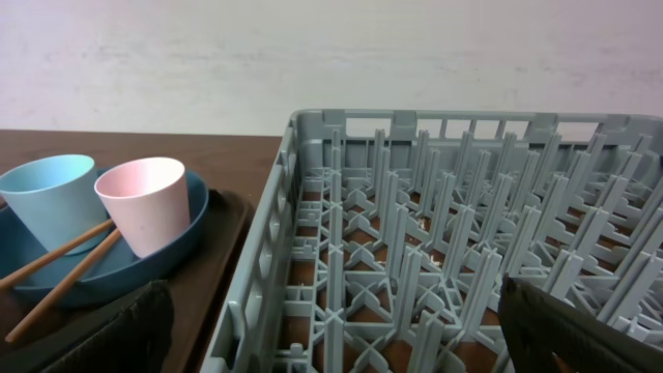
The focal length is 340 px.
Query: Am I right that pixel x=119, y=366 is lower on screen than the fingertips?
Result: Yes.
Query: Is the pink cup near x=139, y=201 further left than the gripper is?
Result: Yes.
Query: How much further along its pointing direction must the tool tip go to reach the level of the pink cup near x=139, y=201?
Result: 178 mm.
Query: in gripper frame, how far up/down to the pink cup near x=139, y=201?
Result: 59 mm down.
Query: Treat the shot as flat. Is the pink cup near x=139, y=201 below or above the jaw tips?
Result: Above.
